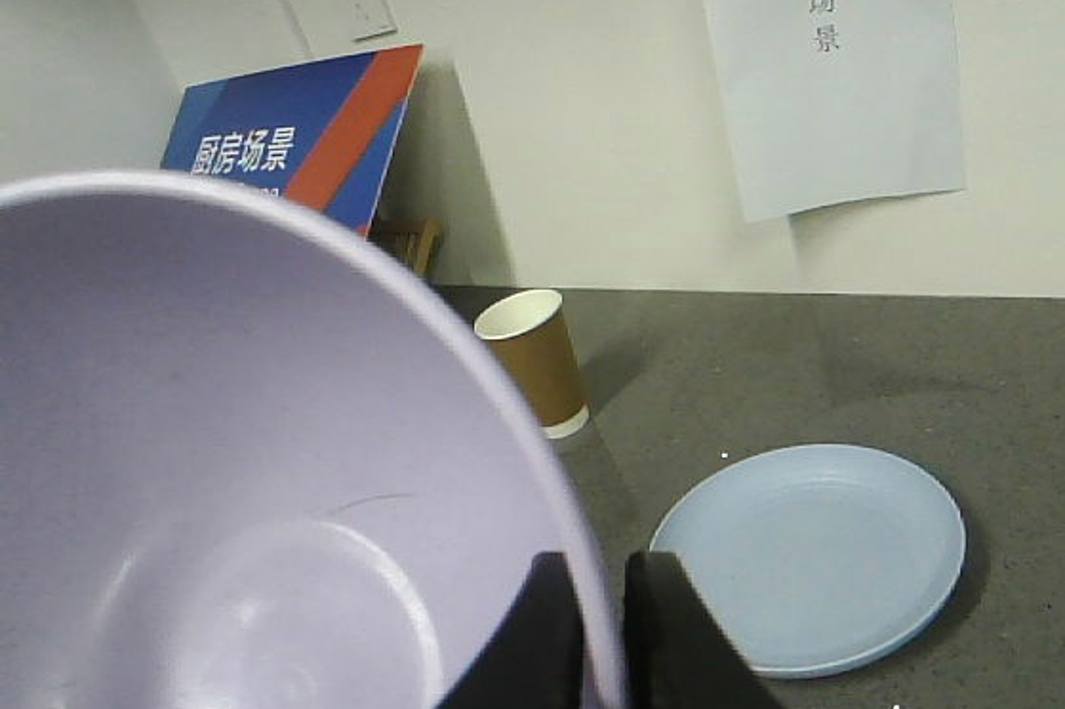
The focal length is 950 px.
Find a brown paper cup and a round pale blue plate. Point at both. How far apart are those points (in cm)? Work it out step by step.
Brown paper cup: pixel (522, 328), depth ~ 87.1 cm
Round pale blue plate: pixel (823, 549), depth ~ 68.1 cm
Gap across the image ~ 28.7 cm
Depth gap = 87.1 - 68.1 = 19.0 cm
Distance = sqrt(gap across the image**2 + depth gap**2) = sqrt(28.7**2 + 19.0**2) = 34.4 cm
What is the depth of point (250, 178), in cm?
125.9
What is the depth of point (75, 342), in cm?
15.3
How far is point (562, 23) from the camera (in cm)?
100.6
